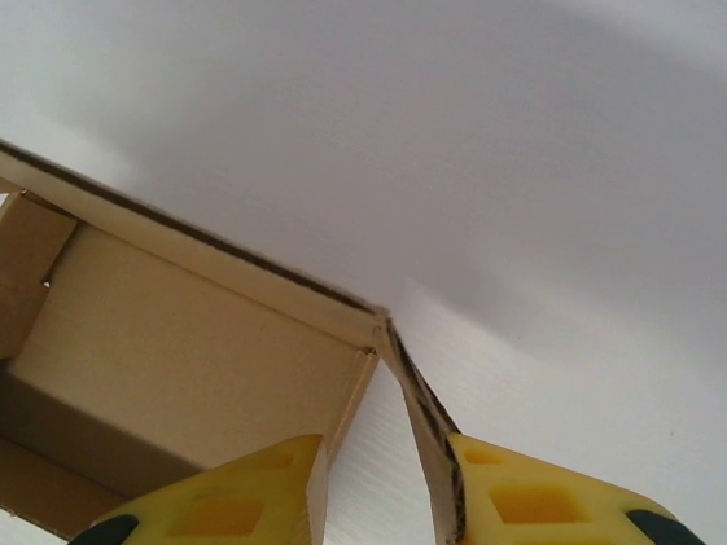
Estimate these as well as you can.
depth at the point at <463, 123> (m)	0.224
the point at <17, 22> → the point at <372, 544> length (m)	0.305
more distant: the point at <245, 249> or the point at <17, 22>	point at <17, 22>
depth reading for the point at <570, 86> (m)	0.219
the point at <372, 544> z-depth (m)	0.214
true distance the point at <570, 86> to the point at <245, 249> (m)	0.159
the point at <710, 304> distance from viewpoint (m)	0.204
